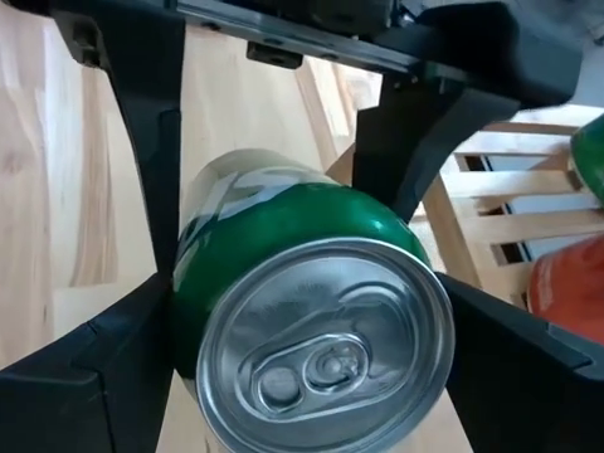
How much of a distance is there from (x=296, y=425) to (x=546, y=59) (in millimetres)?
138

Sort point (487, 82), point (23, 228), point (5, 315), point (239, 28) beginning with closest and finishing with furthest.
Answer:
1. point (239, 28)
2. point (487, 82)
3. point (5, 315)
4. point (23, 228)

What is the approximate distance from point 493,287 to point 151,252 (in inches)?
9.43

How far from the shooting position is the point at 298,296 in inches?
3.07

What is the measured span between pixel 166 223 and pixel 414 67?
3.86 inches

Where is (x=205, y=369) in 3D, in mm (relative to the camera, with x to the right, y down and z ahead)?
(-18, 26, 75)

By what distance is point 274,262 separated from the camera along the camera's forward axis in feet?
0.245

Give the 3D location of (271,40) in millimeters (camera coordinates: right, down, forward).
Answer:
(-10, -57, 126)

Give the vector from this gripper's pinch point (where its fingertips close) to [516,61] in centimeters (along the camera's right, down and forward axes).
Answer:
(6.6, -7.1, 2.6)

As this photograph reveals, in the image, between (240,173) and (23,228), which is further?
(23,228)

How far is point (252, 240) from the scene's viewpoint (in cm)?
7.8

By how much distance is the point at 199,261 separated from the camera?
8.3 centimetres

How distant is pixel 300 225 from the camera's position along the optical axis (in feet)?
0.258

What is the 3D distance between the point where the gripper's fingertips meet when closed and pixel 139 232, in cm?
24.7

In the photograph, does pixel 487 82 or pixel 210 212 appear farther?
pixel 487 82

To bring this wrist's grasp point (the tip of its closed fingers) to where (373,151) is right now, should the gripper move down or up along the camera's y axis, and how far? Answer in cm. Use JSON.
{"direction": "up", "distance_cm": 4.6}

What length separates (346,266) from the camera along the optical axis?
7.9cm

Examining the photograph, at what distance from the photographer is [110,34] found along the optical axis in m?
0.099

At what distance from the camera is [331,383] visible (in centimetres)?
8.3

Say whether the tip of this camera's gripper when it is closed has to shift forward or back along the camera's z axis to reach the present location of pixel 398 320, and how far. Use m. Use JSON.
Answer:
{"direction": "back", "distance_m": 0.026}

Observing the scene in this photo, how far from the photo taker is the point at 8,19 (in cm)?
34.1

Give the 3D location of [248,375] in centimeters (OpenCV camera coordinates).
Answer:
(-1.0, 2.8, 7.8)

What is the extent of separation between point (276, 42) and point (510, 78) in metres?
0.078

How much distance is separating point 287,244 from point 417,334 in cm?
3.3

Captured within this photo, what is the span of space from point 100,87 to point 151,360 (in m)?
0.351

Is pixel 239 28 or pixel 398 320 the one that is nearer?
pixel 398 320

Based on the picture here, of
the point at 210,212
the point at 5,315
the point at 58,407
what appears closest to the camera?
the point at 58,407
